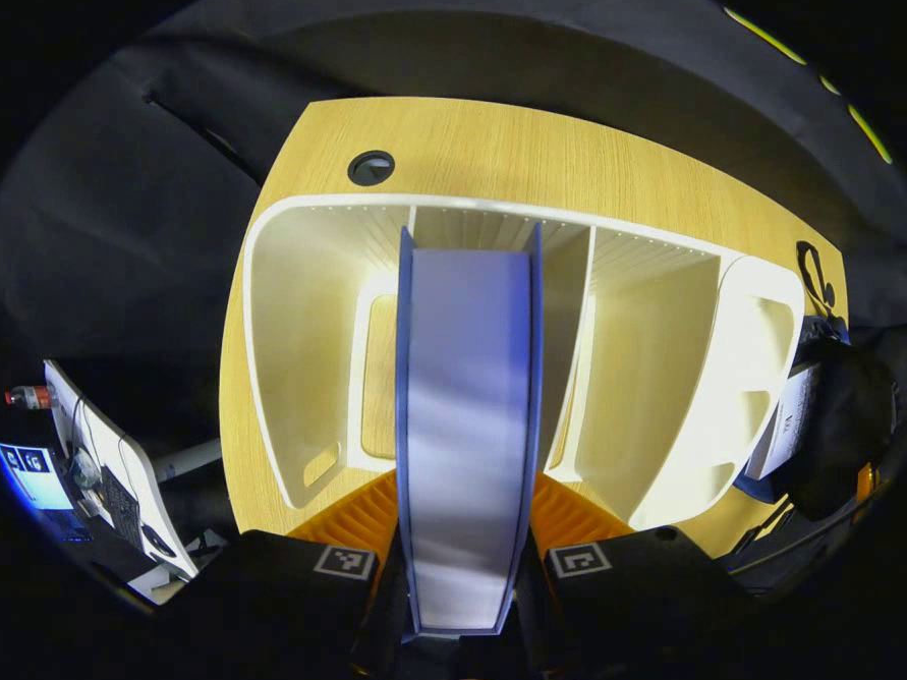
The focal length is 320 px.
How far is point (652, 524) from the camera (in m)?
0.17
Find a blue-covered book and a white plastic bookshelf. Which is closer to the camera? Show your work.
Blue-covered book: pixel (467, 420), depth: about 9.8 cm
White plastic bookshelf: pixel (304, 349), depth: about 19.8 cm
Comparison: 9.8 < 19.8
Closer to the camera: blue-covered book
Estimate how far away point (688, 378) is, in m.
0.15
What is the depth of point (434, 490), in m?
0.10
